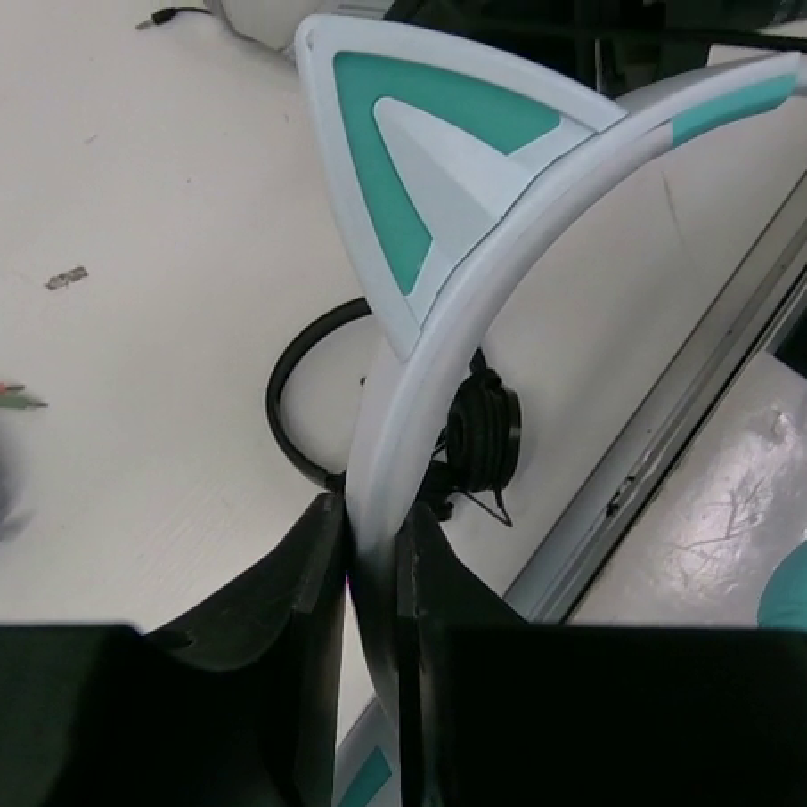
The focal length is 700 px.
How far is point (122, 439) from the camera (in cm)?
48.2
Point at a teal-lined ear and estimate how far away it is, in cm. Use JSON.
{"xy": [440, 125], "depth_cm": 10.4}
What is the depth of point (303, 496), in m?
0.474
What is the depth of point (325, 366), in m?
0.492
